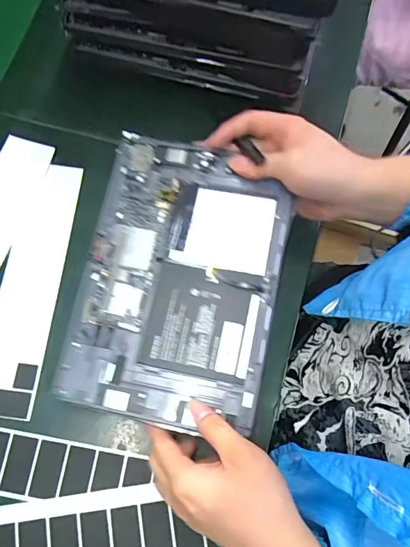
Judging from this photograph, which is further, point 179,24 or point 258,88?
point 258,88

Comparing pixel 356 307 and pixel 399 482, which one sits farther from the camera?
pixel 356 307

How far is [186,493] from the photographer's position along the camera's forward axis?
26.6cm

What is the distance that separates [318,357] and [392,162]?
18.0 cm

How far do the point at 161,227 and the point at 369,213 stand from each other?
0.188m

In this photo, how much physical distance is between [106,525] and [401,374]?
10.64 inches

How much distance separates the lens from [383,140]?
1.508m

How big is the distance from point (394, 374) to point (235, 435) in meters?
0.116

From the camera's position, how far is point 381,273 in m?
0.314

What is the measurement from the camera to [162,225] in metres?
0.386

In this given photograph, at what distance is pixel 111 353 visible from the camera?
13.49 inches

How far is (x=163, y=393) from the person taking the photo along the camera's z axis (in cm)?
33.1

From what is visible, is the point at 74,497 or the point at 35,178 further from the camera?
the point at 35,178

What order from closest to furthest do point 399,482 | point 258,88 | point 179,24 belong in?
point 399,482 → point 179,24 → point 258,88

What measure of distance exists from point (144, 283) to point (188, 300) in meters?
0.043

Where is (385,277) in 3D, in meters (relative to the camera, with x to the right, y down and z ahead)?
(0.128, 0.005, 0.305)

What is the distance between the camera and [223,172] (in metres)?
0.406

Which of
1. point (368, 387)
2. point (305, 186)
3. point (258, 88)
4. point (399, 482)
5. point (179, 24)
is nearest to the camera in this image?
point (399, 482)

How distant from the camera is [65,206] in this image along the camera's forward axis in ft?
1.435

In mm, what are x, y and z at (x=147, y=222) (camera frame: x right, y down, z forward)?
(-54, -44, 388)

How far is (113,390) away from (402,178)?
305 mm

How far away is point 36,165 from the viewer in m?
0.450

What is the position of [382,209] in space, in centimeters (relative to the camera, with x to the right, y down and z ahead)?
(15.6, -5.3, 38.8)
